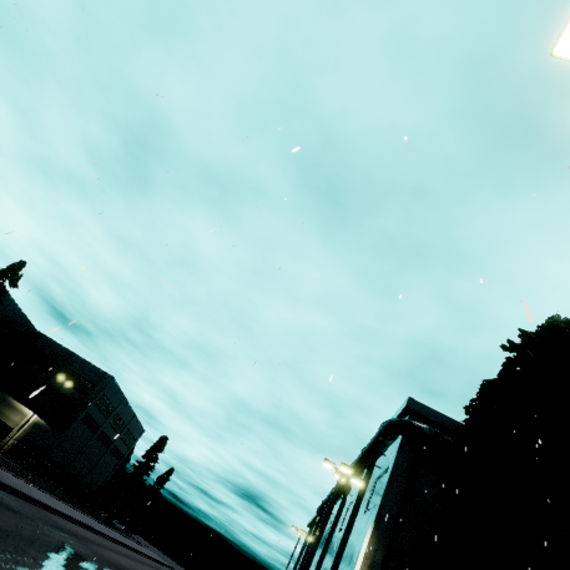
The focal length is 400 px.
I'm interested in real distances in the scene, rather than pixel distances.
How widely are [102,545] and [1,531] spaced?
910 inches

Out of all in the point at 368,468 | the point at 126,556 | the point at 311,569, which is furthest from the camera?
the point at 311,569

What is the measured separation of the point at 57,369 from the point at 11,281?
25.7 metres

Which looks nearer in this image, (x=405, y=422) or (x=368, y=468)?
(x=405, y=422)

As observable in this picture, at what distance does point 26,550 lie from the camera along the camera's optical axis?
576 inches

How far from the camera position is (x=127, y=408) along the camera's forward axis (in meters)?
69.7

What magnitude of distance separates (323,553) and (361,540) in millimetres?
15033

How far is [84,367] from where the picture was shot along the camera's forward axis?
201 feet

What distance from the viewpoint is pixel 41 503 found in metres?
29.5

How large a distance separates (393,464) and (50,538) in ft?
60.8

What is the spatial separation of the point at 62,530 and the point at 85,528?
13.0m

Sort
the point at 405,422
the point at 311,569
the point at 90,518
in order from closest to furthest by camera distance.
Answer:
the point at 405,422 → the point at 311,569 → the point at 90,518

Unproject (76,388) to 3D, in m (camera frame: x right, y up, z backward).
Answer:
(-30.87, -15.26, -59.31)

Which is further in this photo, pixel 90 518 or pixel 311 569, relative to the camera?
pixel 90 518

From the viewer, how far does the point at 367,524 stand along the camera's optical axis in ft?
85.3

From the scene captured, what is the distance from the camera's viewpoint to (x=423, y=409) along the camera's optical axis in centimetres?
2529

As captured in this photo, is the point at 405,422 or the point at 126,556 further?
the point at 126,556

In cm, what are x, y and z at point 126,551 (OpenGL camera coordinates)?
(-1706, -2863, -4371)

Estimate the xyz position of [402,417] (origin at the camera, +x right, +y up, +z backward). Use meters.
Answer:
(7.65, -8.63, -26.50)

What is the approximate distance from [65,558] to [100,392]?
44.6 metres

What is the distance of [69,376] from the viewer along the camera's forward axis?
6043 cm

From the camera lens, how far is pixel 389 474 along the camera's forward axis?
23.5 meters

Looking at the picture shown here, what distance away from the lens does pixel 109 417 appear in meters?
64.8
